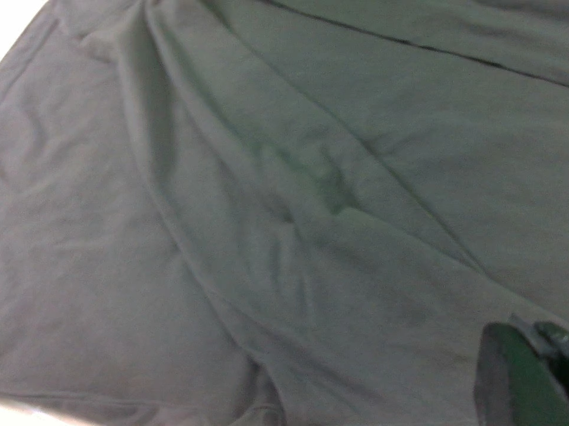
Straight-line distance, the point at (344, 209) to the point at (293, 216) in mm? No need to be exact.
36

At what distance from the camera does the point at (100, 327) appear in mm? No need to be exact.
377

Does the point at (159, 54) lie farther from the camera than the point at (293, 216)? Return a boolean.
True

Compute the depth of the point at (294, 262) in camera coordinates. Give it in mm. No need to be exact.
367

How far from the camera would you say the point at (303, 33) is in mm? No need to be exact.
452

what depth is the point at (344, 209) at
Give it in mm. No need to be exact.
374

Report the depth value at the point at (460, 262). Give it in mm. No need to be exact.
343

